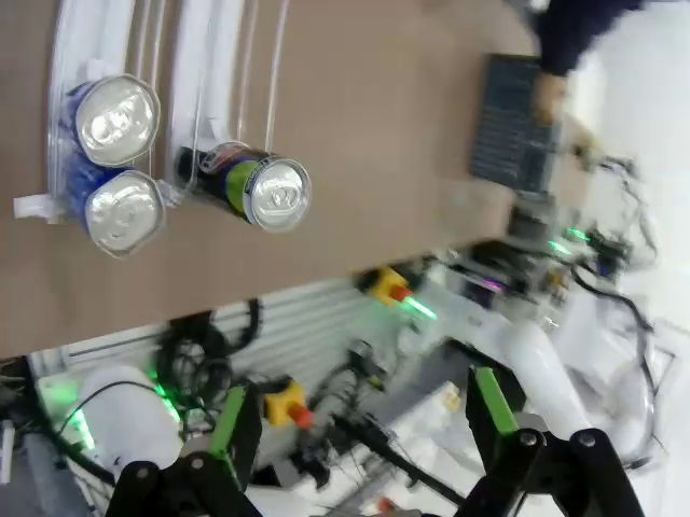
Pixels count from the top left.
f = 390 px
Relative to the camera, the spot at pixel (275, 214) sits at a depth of 28.1 cm.
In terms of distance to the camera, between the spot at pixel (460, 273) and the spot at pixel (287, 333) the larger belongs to the spot at pixel (460, 273).
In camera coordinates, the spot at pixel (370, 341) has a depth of 101.4 cm.
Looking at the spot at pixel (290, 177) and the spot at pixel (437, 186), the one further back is the spot at pixel (437, 186).
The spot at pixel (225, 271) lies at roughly 44.3 cm from the camera.
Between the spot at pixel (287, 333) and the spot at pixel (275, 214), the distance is 52.2 cm.
